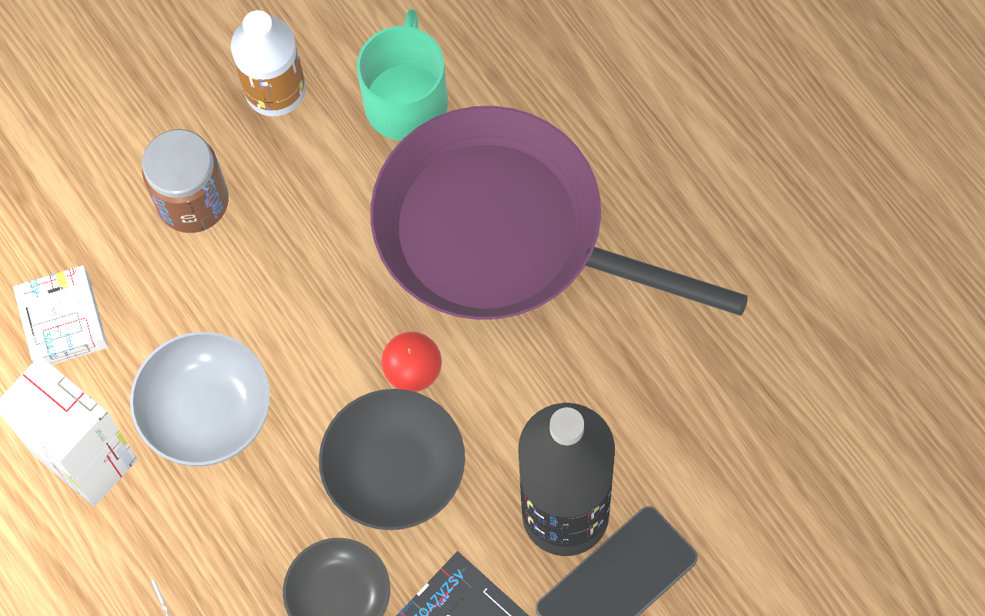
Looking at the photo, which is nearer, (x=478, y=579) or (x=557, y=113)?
(x=478, y=579)

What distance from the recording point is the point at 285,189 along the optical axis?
7.763ft

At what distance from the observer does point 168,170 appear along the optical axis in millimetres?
2259

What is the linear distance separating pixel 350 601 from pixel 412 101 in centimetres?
51.7

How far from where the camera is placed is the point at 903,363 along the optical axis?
2.282 meters

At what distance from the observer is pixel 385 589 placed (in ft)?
7.204

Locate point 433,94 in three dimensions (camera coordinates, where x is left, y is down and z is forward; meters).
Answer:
(0.061, -0.222, 2.309)

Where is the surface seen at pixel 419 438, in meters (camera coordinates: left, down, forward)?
(0.075, 0.133, 2.264)

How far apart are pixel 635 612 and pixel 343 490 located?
1.037 feet

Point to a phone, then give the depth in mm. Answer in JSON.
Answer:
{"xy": [623, 570], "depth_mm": 2207}

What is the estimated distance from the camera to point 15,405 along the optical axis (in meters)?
2.115

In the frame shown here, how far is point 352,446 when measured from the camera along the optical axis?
7.409 feet

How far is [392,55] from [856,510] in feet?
2.252

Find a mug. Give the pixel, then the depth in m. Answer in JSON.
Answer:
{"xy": [402, 78], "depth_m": 2.402}

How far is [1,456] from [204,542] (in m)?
0.232

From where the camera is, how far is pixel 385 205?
7.636 ft

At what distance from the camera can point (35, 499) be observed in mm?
2257
